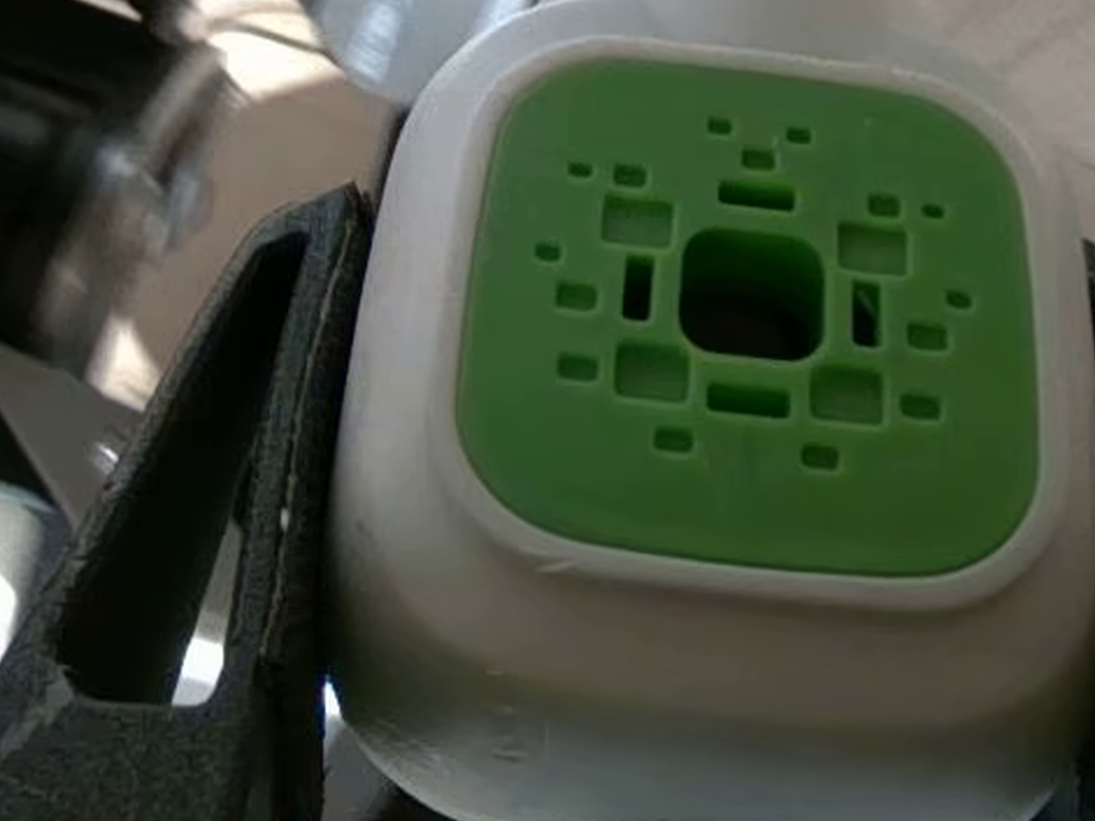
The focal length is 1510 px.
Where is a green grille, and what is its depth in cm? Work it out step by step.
Position in the image: (749, 284)
Endpoints: (470, 283), (1031, 353)
Size in pixels = √((1031 - 470)² + (353 - 283)²) = 565 px
Actual size ≈ 3.8 cm
Depth = focal length × actual size / size in pixels = 1510 × 3.8 / 565 = 10.2 cm
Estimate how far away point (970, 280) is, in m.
0.104
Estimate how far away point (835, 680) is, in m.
0.095
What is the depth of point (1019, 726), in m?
0.096
